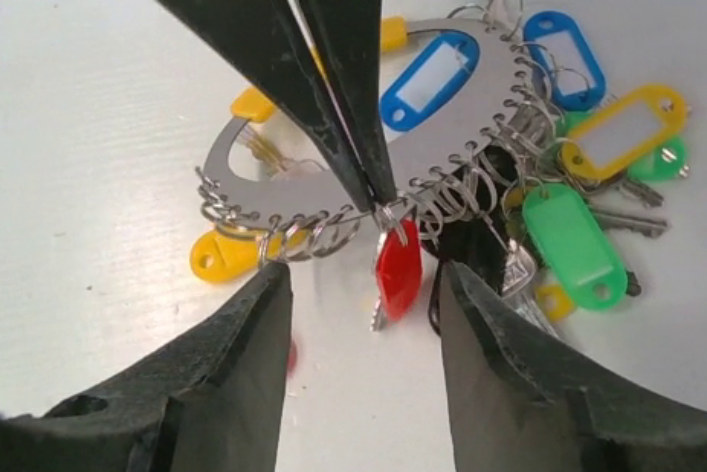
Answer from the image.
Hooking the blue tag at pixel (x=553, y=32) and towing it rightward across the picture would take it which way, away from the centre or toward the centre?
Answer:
away from the centre
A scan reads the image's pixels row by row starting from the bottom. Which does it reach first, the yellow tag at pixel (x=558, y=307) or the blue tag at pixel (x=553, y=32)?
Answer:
the yellow tag
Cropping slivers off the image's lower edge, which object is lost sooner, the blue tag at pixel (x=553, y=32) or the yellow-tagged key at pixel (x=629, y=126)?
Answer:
the yellow-tagged key
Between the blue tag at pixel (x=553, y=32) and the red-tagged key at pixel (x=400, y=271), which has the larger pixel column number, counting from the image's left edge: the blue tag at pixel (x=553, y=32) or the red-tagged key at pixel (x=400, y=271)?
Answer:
the blue tag
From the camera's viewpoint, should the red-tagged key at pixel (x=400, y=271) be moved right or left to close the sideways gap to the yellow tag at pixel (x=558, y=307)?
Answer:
right
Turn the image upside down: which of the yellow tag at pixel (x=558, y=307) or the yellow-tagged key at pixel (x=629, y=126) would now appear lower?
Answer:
the yellow-tagged key
